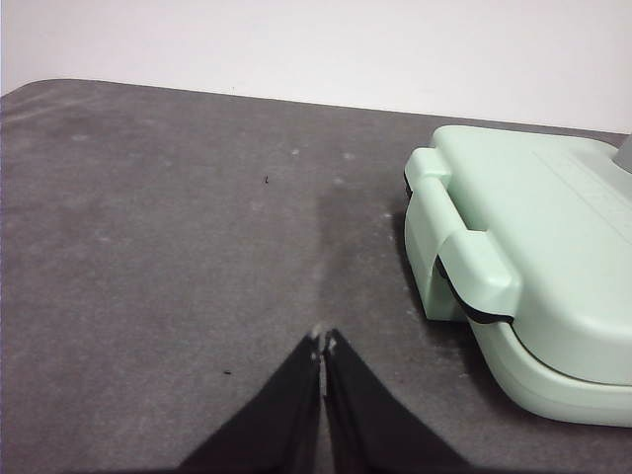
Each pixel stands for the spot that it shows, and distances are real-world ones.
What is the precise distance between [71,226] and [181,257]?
0.317 ft

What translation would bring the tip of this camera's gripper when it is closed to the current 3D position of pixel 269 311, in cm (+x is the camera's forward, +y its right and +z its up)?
(17.6, -3.7, -2.0)

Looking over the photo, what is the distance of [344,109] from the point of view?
693 mm

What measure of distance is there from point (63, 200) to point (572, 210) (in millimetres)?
389

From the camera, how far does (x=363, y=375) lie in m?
0.092

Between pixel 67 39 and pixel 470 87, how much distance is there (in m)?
0.594

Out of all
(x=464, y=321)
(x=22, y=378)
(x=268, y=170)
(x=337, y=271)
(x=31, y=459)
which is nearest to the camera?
(x=31, y=459)

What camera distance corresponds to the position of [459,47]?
0.666 m

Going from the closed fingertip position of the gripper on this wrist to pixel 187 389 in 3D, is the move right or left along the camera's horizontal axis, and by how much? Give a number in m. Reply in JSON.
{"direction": "left", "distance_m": 0.074}

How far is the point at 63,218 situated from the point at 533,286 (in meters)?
0.346

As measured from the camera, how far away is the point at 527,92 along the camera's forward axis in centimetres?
70.6

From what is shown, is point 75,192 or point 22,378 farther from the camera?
point 75,192

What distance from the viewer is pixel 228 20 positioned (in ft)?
2.072

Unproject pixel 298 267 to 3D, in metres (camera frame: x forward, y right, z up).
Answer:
(0.344, -0.019, -0.023)

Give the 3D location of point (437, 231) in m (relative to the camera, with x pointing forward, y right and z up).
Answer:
(0.278, 0.071, 0.004)

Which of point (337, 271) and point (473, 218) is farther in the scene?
point (337, 271)

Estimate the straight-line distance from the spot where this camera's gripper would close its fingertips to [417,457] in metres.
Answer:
0.057

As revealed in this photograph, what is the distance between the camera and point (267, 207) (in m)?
0.413

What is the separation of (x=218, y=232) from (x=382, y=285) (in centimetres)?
14.2

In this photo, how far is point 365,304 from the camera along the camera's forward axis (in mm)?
316

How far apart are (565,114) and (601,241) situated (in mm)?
576

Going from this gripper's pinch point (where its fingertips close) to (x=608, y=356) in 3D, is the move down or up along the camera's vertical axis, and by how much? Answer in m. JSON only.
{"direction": "down", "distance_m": 0.022}

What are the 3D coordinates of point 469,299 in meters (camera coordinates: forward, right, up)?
(0.231, 0.075, -0.032)

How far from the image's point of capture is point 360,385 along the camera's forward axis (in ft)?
0.290

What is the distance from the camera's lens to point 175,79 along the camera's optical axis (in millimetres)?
674

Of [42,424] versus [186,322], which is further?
[186,322]

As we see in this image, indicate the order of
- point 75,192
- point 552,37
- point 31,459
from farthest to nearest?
point 552,37 → point 75,192 → point 31,459
